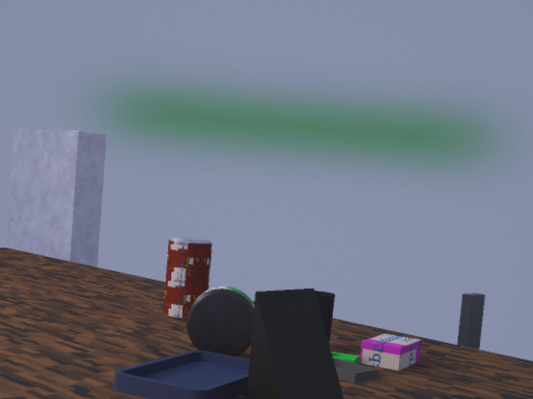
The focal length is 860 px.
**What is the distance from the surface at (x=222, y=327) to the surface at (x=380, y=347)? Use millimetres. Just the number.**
198

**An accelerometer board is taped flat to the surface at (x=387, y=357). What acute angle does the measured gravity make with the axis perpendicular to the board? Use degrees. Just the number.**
90

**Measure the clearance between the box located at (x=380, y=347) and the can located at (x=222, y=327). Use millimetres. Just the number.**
132

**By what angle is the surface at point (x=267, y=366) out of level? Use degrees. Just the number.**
90

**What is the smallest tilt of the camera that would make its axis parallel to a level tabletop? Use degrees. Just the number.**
1

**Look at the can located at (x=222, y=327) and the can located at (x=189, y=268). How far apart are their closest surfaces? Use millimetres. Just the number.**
223

